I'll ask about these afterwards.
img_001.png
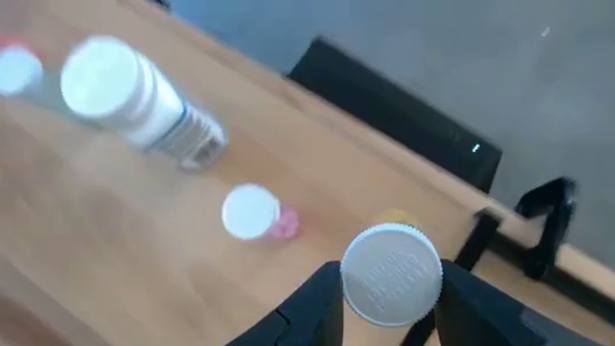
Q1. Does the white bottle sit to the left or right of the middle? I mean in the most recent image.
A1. left

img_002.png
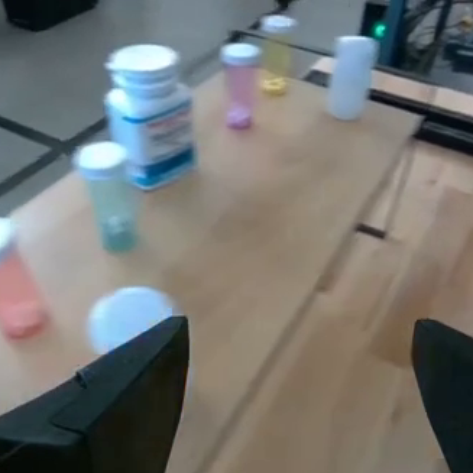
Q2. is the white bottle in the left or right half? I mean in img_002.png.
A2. right

